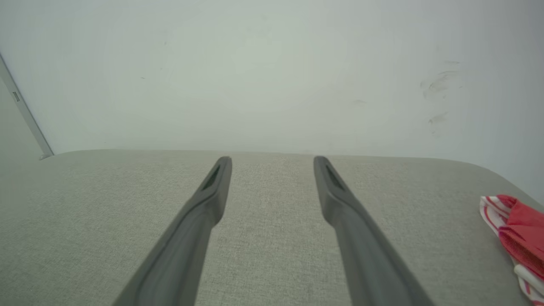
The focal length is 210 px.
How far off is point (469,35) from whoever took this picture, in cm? 45cm
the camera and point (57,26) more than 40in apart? No
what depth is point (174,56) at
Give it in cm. 60cm
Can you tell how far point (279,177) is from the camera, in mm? 369mm
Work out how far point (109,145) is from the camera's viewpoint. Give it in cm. 81cm
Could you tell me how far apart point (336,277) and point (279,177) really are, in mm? 190mm
